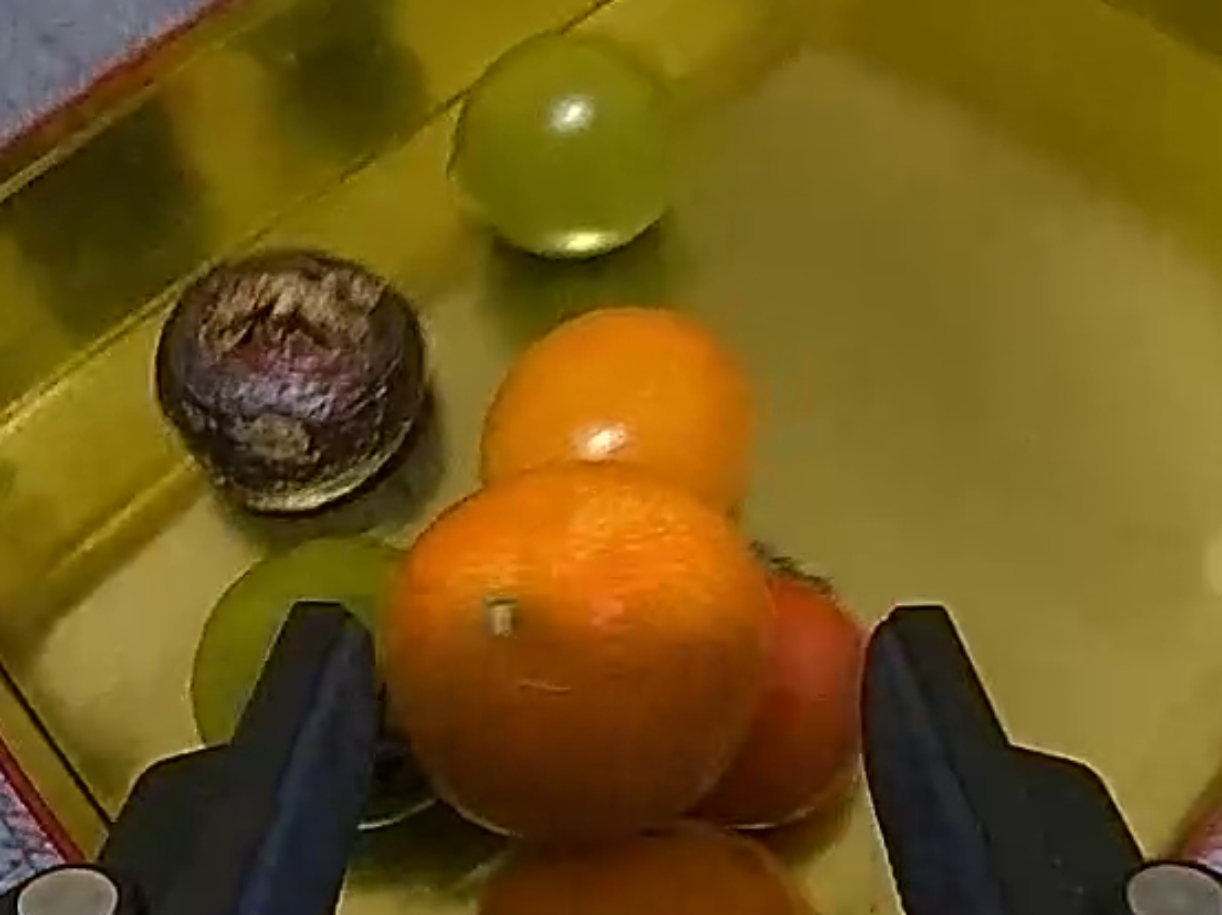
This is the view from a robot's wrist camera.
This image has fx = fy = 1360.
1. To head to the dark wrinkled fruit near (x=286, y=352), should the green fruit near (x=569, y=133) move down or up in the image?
Down
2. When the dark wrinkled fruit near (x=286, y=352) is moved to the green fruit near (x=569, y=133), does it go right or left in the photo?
Right
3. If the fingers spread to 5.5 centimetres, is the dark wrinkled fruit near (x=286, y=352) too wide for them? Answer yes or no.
No
